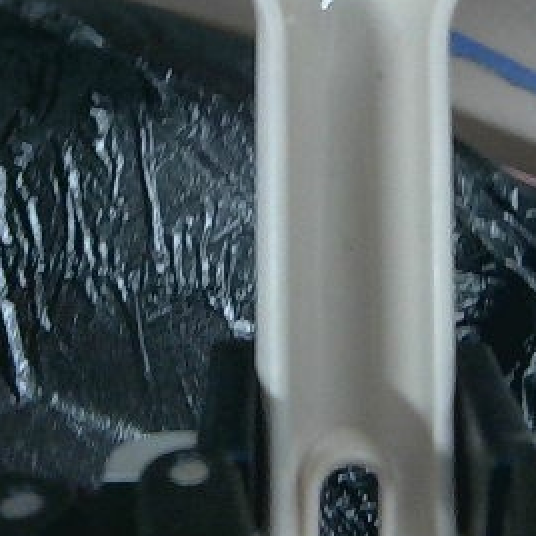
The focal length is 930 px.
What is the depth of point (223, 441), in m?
0.121
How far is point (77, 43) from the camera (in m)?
0.335
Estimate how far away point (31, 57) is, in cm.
33.8
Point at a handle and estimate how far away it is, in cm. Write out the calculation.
Position in the image: (353, 29)
Edge pixels: (259, 298), (451, 297)
Size in pixels = sqrt((451 - 259)^2 + (298 - 297)^2) = 192 px
Actual size ≈ 2.8 cm
Distance = focal length * actual size / size in pixels = 930 * 2.8 / 192 = 13.6 cm
